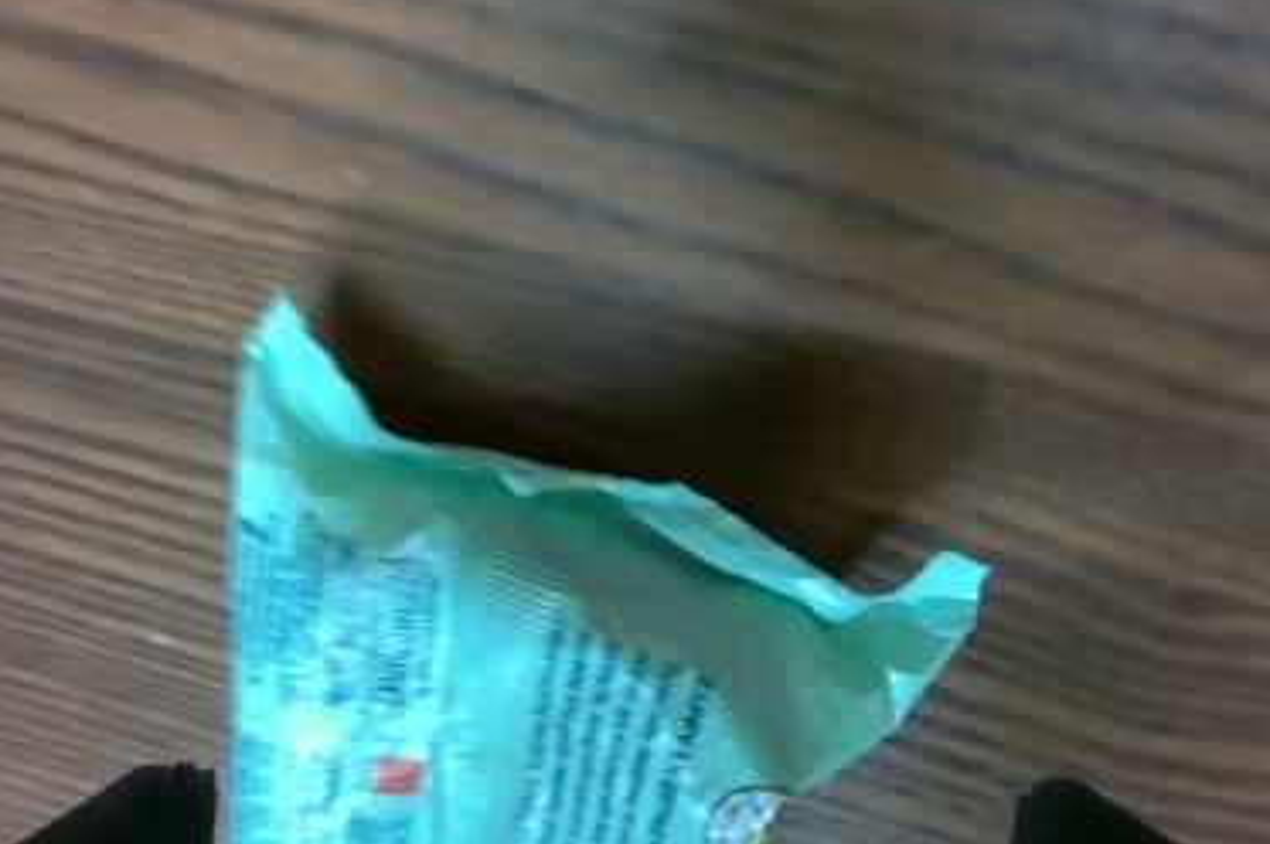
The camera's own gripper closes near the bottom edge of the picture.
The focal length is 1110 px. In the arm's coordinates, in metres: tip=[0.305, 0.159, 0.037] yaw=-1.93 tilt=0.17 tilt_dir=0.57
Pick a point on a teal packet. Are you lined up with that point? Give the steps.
Teal packet: at (549, 682)
Where the gripper would land: (638, 706)
Error right in the image ≈ -0.010 m
Error up in the image ≈ 0.001 m
Image right, in the arm's axes = (cos(yaw), sin(yaw)) = (cos(-1.93), sin(-1.93)) = (-0.352, -0.936)
Image up, in the arm's axes = (-sin(yaw), cos(yaw)) = (0.936, -0.352)
Move = error right × image right + error up × image up = -0.010 × (-0.352, -0.936) + 0.001 × (0.936, -0.352) = (0.004, 0.009) m
Goal = tip + move = (0.305, 0.159) + (0.004, 0.009) = (0.309, 0.168) m
Distance to move = √(0.004² + 0.009²) = 0.010 m
Lined up (within 0.02 m)? 0.010 < 0.02, so yes
